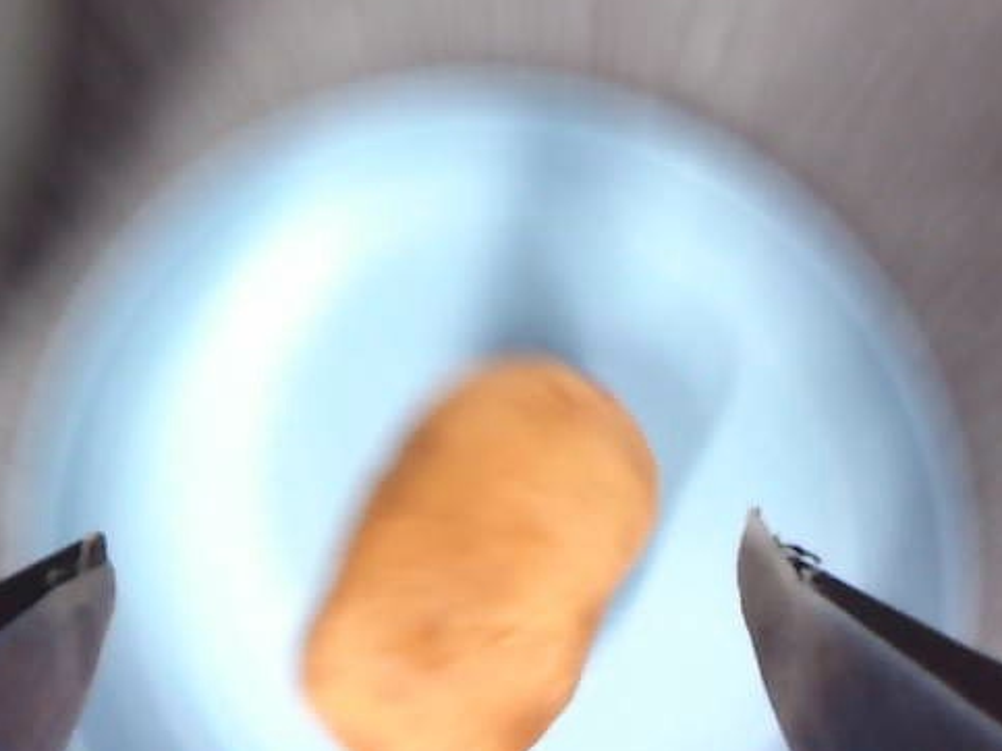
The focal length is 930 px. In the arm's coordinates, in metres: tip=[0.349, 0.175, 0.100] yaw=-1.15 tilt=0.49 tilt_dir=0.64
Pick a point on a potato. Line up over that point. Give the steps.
Potato: pixel (509, 517)
Where the gripper would land: (450, 543)
Error right in the picture ≈ 0.010 m
Error up in the picture ≈ 0.005 m
Picture right, in the arm's axes = (cos(yaw), sin(yaw)) = (cos(-1.15), sin(-1.15)) = (0.408, -0.913)
Picture up, in the arm's axes = (-sin(yaw), cos(yaw)) = (0.913, 0.408)
Move = error right × picture right + error up × picture up = 0.010 × (0.408, -0.913) + 0.005 × (0.913, 0.408) = (0.009, -0.007) m
Target = tip + move = (0.349, 0.175) + (0.009, -0.007) = (0.358, 0.168) m
Distance to move = √(0.009² + (-0.007)²) = 0.011 m
Already lined up (within 0.02 m)? 0.011 < 0.02, so yes
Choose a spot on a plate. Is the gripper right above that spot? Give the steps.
Plate: pixel (403, 231)
Where the gripper would land: (450, 543)
Error right in the picture ≈ -0.015 m
Error up in the picture ≈ 0.069 m
Picture right, in the arm's axes = (cos(yaw), sin(yaw)) = (cos(-1.15), sin(-1.15)) = (0.408, -0.913)
Picture up, in the arm's axes = (-sin(yaw), cos(yaw)) = (0.913, 0.408)
Move = error right × picture right + error up × picture up = -0.015 × (0.408, -0.913) + 0.069 × (0.913, 0.408) = (0.057, 0.042) m
Target = tip + move = (0.349, 0.175) + (0.057, 0.042) = (0.406, 0.217) m
Distance to move = √(0.057² + 0.042²) = 0.071 m
Lined up (within 0.02 m)? 0.071 ≥ 0.02, so no
